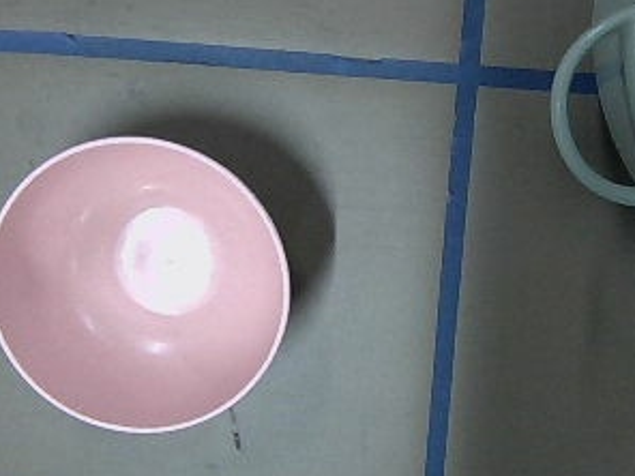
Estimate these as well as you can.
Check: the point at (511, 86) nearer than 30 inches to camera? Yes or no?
yes
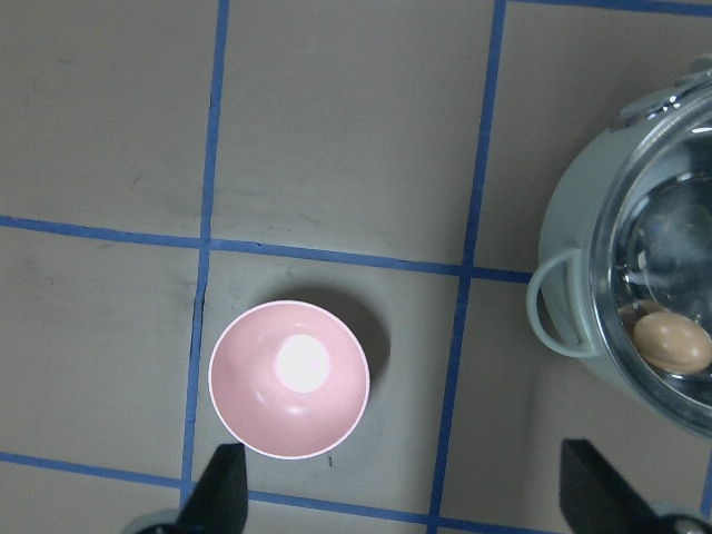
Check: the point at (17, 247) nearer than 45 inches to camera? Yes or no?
yes
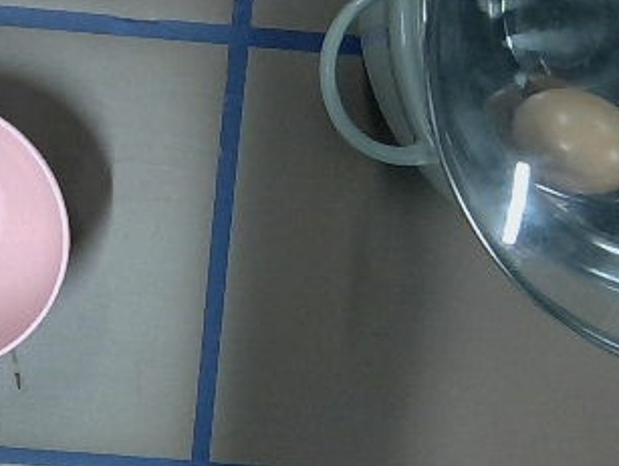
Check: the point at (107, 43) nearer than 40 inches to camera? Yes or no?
yes
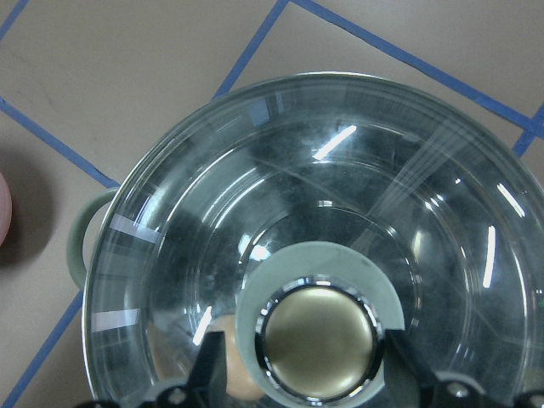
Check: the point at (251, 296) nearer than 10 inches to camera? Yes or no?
yes
